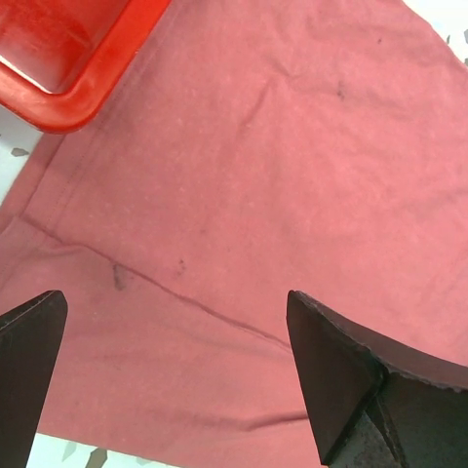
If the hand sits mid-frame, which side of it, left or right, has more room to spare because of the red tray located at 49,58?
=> right
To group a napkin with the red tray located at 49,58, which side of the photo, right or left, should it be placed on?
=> left
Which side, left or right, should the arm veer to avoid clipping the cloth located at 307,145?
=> left
